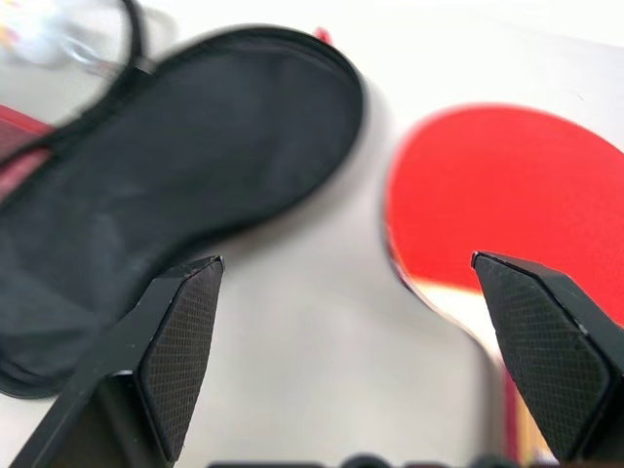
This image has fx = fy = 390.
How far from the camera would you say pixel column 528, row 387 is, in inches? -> 3
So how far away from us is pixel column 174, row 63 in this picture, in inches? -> 11
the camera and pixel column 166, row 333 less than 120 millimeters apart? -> Yes
